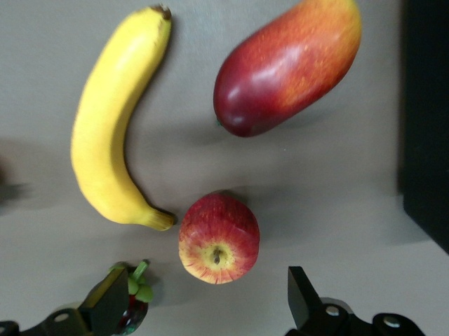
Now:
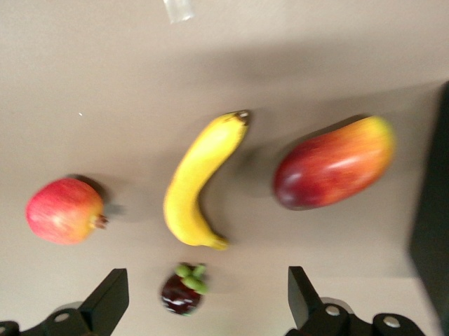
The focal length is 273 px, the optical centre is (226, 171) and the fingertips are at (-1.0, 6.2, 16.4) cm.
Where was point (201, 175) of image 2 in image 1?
[117, 98]
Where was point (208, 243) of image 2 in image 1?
[145, 219]
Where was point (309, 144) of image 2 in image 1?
[252, 37]
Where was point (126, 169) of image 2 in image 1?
[23, 127]
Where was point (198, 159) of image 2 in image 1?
[109, 73]
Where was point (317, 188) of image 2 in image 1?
[271, 94]
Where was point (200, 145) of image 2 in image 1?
[110, 53]
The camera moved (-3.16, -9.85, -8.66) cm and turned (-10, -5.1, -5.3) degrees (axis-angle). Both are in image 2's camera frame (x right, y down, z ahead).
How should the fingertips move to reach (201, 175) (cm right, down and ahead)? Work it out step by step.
Match in image 1: (117, 98)
Lens distortion: small
With the camera's turn undone = (117, 98) rotated by (10, 5.1, 5.3) degrees = (148, 38)
Parallax in y = 38 - 175 = -137 px
Pixels from centre = 38 - 171 = -133 px
Depth = (focal length * move down - pixels from centre * move ahead) / parallax = (273 * (-9.85) - (-133) * (-8.66)) / (-137) = (-2689.05 - 1151.78) / (-137) = -3840.83 / (-137) = 28.0 cm
Right of the camera = (x - centre x) * depth / focal length = (201 - 226) * 28.0 / 273 = -2.6 cm
Down from the camera = (y - centre y) * depth / focal length = (175 - 171) * 28.0 / 273 = 0.4 cm
Offset = (right, down, depth) - fingertips = (-2.6, 0.4, 28.0) - (-1.0, 6.2, 16.4) = (-1.6, -5.8, 11.6) cm
Between the fingers? no
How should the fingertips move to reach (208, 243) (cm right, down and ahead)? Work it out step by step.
Match in image 1: (145, 219)
Lens distortion: small
With the camera's turn undone = (145, 219) rotated by (10, 5.1, 5.3) degrees = (170, 164)
Parallax in y = 164 - 243 = -79 px
Pixels from centre = 164 - 171 = -7 px
Depth = (focal length * move down - pixels from centre * move ahead) / parallax = (273 * (-9.85) - (-7) * (-8.66)) / (-79) = (-2689.05 - 60.62) / (-79) = -2749.67 / (-79) = 34.8 cm
Right of the camera = (x - centre x) * depth / focal length = (208 - 226) * 34.8 / 273 = -2.3 cm
Down from the camera = (y - centre y) * depth / focal length = (243 - 171) * 34.8 / 273 = 9.2 cm
Offset = (right, down, depth) - fingertips = (-2.3, 9.2, 34.8) - (-1.0, 6.2, 16.4) = (-1.3, 3.0, 18.4) cm
Between the fingers? no
